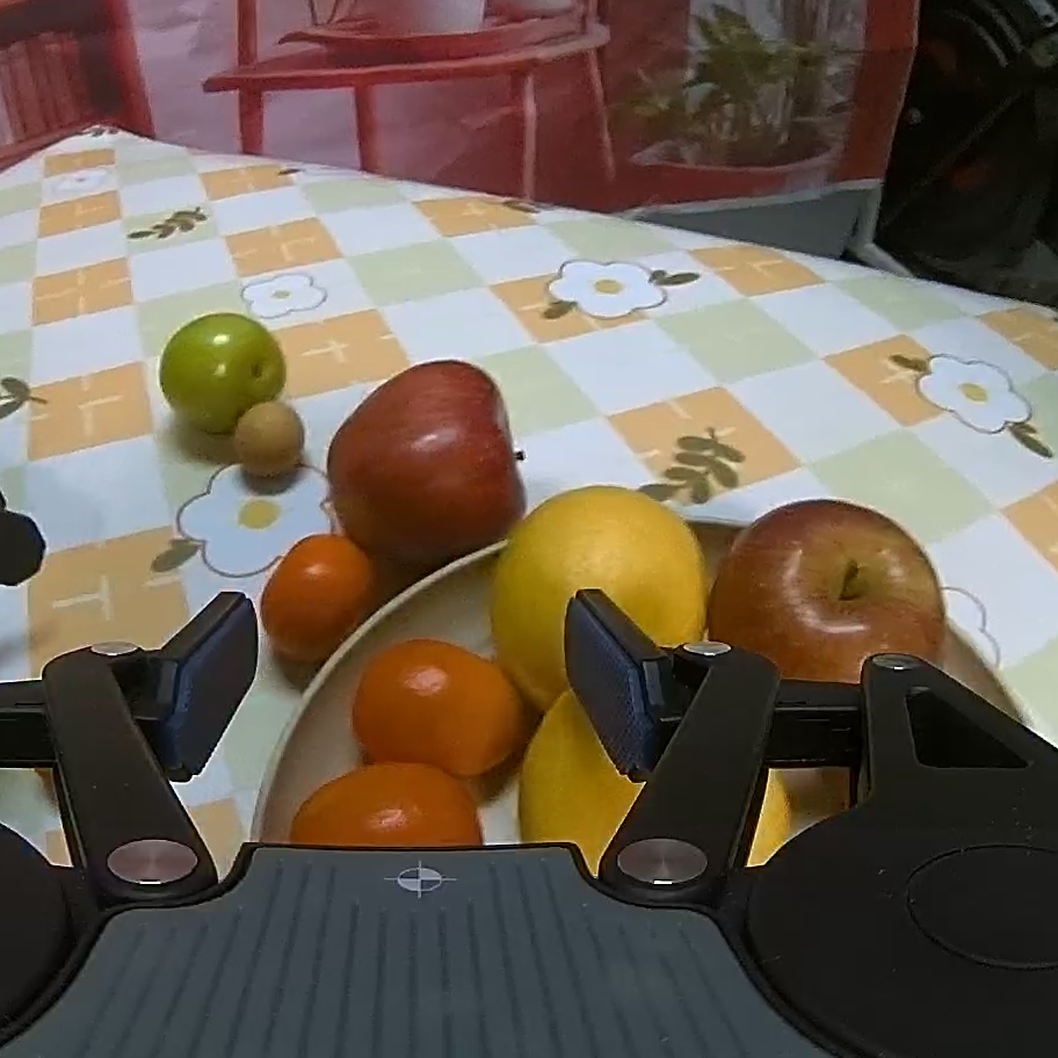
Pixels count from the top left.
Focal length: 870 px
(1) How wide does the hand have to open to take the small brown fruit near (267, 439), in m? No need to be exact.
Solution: Just about 0.03 m.
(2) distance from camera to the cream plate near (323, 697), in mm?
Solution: About 207 mm.
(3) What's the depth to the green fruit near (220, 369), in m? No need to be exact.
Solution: Estimated at 0.31 m.
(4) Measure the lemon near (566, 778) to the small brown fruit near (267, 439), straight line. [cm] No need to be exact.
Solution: Estimated: 17 cm.
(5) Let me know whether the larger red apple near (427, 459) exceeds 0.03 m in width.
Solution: Yes.
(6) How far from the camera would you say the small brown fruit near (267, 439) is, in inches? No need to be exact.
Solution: Roughly 12 in.
